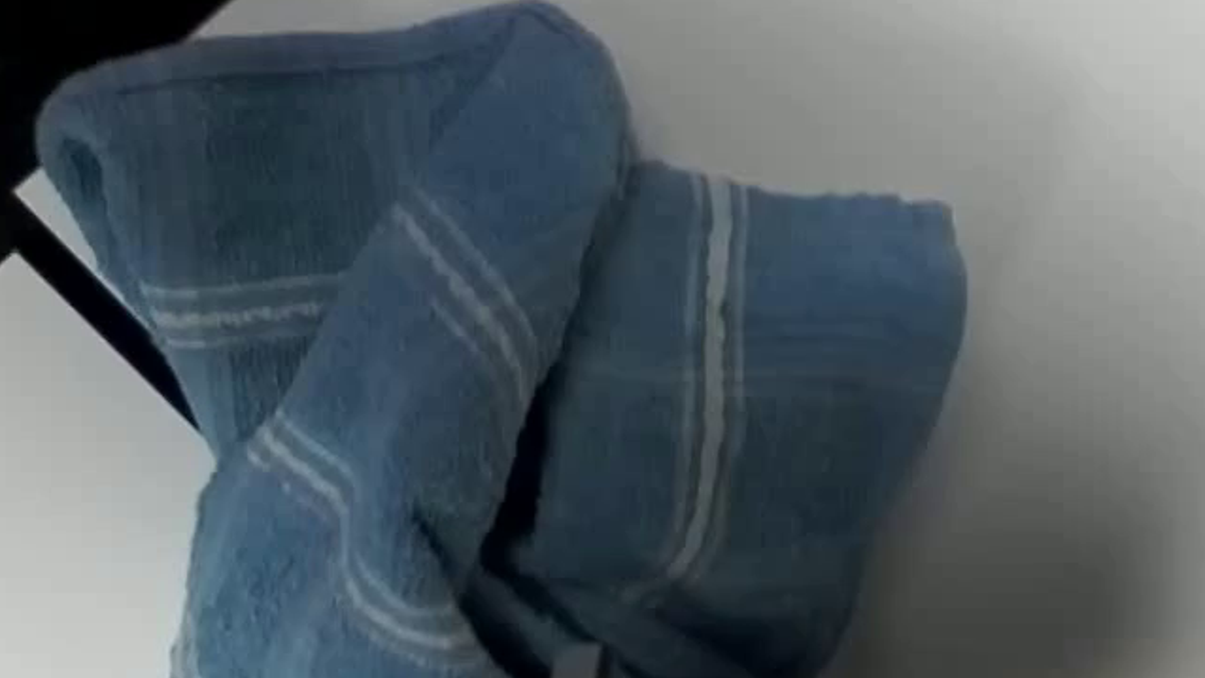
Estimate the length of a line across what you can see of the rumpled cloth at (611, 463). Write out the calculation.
True size ≈ 16.5 cm
Edges: (197, 510), (935, 427)
Size in pixels = √((935 − 197)² + (510 − 427)²) = 743 px
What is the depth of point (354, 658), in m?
0.255
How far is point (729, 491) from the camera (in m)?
0.294
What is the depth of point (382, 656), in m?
0.253
